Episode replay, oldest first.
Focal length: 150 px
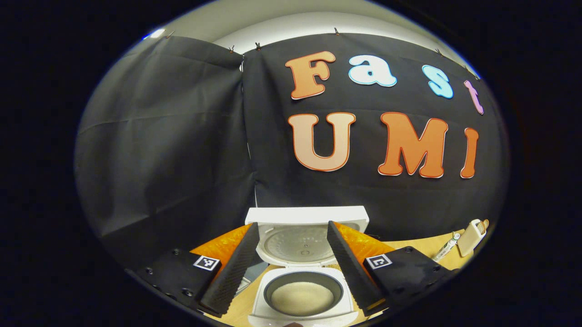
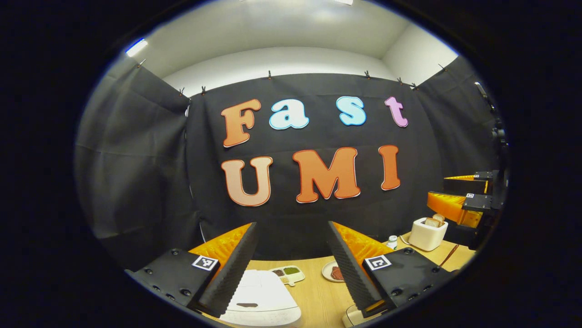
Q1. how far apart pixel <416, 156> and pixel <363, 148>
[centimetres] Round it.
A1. 41

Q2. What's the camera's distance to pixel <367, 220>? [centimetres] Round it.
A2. 68

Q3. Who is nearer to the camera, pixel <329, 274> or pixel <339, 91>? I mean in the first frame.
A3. pixel <329, 274>

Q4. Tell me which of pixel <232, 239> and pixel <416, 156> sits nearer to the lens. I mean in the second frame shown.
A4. pixel <232, 239>

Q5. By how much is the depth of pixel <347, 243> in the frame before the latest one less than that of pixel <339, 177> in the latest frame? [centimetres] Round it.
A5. 63

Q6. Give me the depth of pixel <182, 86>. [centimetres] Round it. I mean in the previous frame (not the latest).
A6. 41

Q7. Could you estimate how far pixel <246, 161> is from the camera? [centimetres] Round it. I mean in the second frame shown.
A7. 81

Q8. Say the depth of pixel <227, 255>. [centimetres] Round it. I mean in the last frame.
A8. 8

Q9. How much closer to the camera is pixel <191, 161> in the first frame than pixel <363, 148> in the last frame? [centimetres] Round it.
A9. 23

